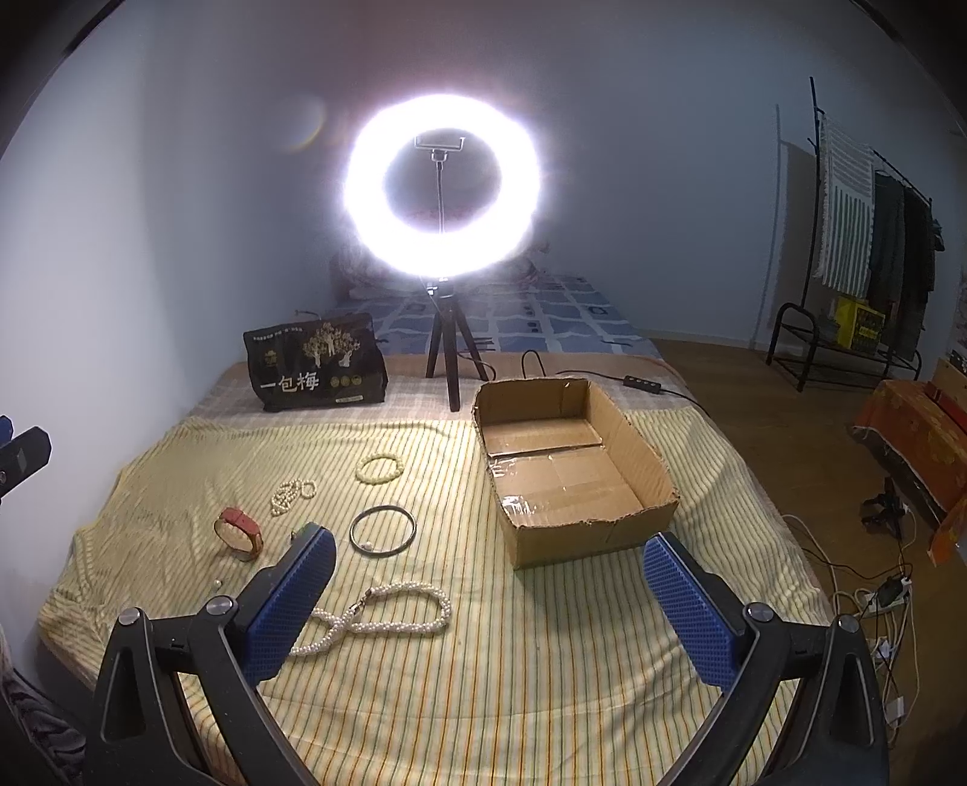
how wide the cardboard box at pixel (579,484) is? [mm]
About 183 mm
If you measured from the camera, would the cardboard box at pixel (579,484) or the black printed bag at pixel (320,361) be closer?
The cardboard box
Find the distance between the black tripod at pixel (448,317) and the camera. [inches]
About 22.1 in
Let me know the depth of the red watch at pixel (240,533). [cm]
About 31.7 cm
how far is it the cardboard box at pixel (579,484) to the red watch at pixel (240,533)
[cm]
About 38.3 cm
